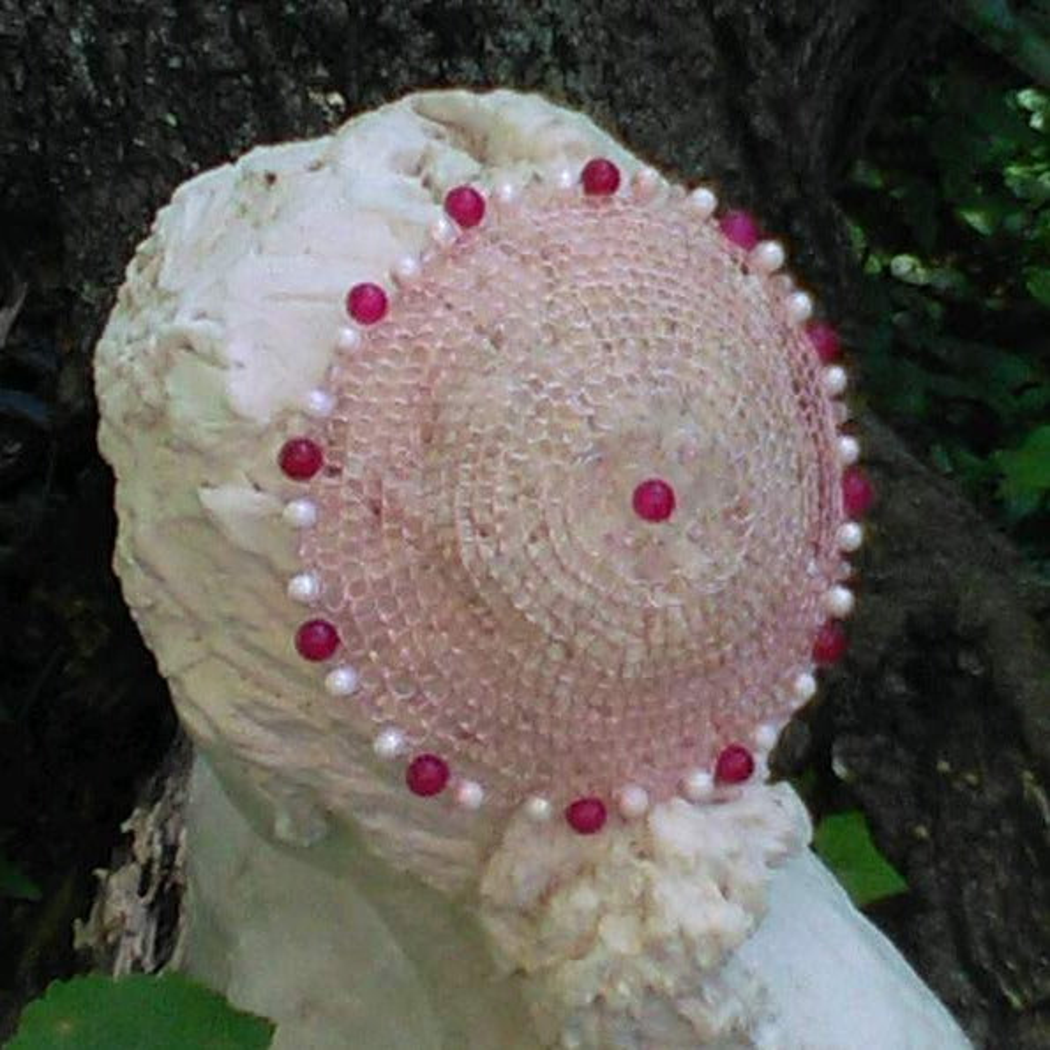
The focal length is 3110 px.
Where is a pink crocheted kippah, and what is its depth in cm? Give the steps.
Location: (576, 500)
Edge pixels: (533, 812), (639, 177)
Size in pixels = sqrt((639 - 533)**2 + (812 - 177)**2) = 644 px
Real size ~ 14.5 cm
Distance from the camera = focal length * real size / size in pixels = 3110 * 14.5 / 644 = 70.0 cm
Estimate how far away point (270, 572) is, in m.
0.704
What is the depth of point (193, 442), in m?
0.708
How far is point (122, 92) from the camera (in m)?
0.998
